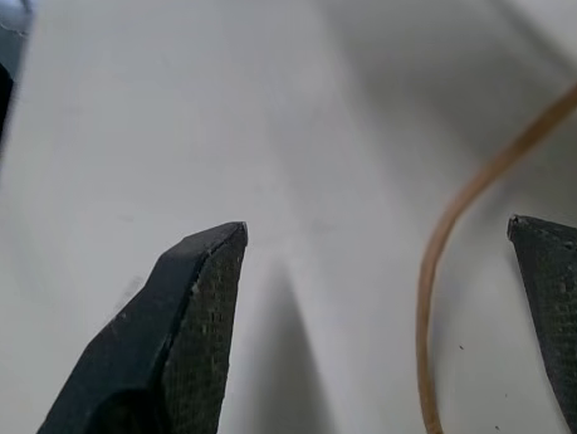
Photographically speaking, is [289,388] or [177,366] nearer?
[177,366]

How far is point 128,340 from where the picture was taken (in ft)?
0.217

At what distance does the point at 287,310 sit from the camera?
0.116 metres

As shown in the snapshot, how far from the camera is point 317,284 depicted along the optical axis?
118mm

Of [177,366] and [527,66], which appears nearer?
[177,366]

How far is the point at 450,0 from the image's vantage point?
16.8 centimetres

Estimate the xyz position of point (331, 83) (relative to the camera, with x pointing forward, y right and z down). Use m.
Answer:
(0.156, 0.014, -0.043)

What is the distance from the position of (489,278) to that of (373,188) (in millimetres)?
38

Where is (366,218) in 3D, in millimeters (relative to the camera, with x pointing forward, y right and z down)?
(125, 20, 0)

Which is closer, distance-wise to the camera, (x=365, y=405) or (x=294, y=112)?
(x=365, y=405)

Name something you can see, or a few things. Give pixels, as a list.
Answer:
- thin tan cord handle [485,172]

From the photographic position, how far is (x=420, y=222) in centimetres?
11.9

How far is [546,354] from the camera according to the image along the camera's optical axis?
0.288 feet

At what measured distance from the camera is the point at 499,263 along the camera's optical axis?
0.107 m

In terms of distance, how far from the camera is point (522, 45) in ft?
0.483

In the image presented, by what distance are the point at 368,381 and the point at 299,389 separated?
0.015m

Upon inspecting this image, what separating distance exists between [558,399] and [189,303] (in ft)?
0.207

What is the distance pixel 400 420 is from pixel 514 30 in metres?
0.126
